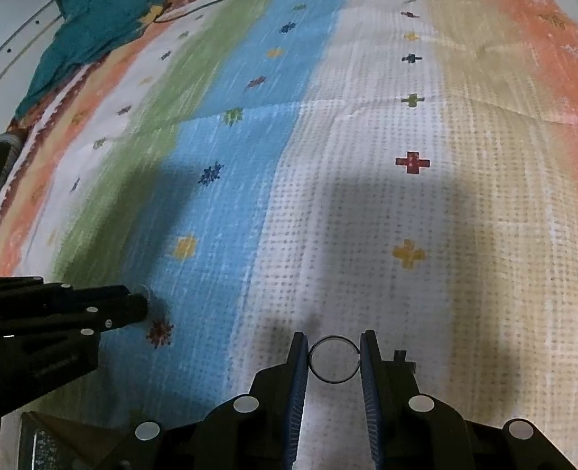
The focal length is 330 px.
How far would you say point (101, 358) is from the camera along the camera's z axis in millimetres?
188

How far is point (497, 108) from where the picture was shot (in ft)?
0.596

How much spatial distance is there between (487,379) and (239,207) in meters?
0.172

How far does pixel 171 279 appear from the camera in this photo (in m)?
0.200

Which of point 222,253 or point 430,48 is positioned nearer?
point 222,253

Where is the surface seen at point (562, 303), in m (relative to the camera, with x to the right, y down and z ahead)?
(0.135, 0.032, 0.117)

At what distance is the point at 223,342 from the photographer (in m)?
0.168

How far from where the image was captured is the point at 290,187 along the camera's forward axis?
0.654 ft

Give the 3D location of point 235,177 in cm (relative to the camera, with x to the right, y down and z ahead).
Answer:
(-3.7, -4.0, 22.1)

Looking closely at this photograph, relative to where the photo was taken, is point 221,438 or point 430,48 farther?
point 430,48

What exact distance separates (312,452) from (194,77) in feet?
1.204

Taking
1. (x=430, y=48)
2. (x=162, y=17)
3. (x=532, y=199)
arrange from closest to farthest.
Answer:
(x=532, y=199) < (x=430, y=48) < (x=162, y=17)

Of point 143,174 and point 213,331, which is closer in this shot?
point 213,331

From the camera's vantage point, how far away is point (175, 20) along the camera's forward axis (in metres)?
0.504

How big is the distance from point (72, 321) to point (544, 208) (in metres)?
0.259

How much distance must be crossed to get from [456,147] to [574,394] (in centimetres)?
15.6

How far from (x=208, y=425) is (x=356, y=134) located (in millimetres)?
188

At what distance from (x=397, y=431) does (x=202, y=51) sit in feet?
1.447

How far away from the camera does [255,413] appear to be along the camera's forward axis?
7.2cm

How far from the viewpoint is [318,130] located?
0.713 feet

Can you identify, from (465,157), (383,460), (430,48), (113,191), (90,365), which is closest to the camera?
(383,460)

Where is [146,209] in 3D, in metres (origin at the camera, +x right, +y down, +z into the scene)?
(-0.114, -0.022, 0.241)

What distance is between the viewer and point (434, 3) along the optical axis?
292 millimetres
